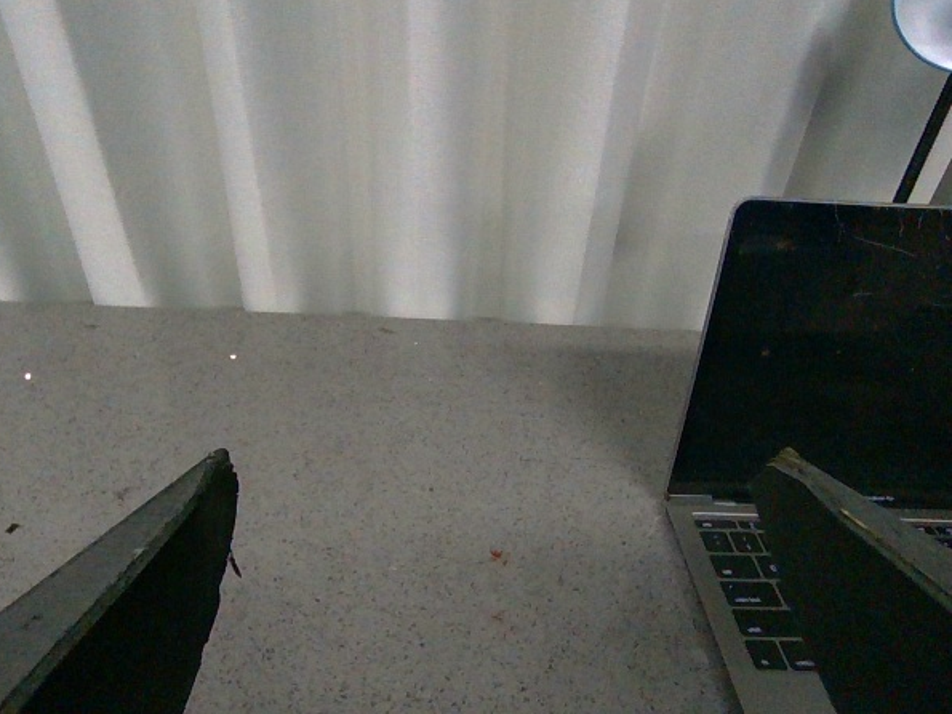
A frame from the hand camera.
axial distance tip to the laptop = 9.6 inches
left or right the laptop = right
